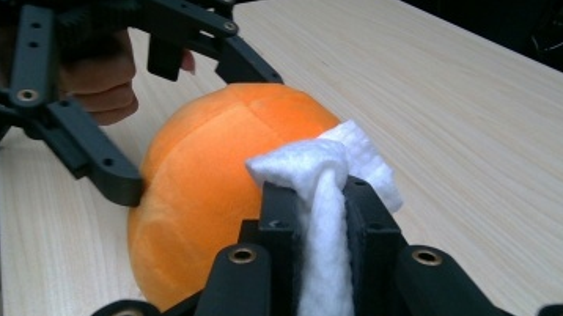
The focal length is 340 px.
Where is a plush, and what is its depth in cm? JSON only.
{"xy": [202, 195], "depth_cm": 10.2}
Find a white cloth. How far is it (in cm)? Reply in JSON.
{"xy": [309, 165], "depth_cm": 9.0}
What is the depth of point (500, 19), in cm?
135.6
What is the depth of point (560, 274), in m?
0.224
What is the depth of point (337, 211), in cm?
8.7
